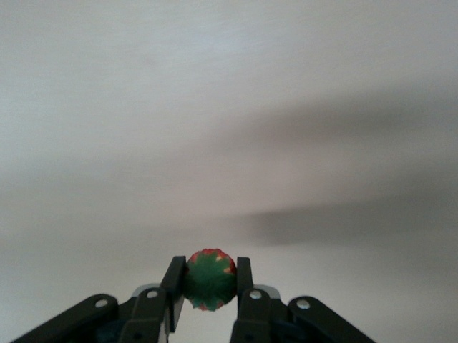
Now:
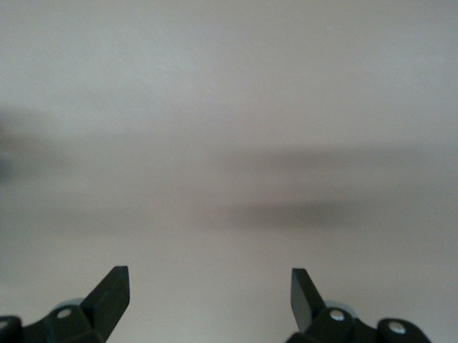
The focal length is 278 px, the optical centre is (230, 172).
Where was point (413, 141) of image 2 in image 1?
out of view
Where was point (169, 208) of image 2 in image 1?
[241, 200]
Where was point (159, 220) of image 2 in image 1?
[225, 223]
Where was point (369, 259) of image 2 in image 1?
out of view
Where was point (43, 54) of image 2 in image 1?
out of view
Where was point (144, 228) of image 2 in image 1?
[202, 238]
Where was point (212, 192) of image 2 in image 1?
[320, 161]
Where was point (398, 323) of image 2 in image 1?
on the gripper
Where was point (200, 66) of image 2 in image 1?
out of view
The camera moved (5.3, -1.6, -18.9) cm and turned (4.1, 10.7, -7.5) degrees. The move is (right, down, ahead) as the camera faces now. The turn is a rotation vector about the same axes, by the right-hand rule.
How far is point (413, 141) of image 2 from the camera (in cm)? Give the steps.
Match in image 1: out of view, so can't triangulate
Depth by eye ≈ 37.3 cm
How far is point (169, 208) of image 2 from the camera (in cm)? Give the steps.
Match in image 1: (241, 200)
Lens distortion: small
Without the rotation = (241, 200) rotated by (-4.1, -10.7, 7.5) degrees = (184, 218)
Parallax in x = 184 - 169 = 15 px
Pixels from centre = 184 - 230 = -46 px
Depth = (focal length · move right - pixels from centre · move ahead) / parallax = (278 · 5.3 - (-46) · (-18.9)) / 15 = (1473.4 - 869.4) / 15 = 604 / 15 = 40.3 cm
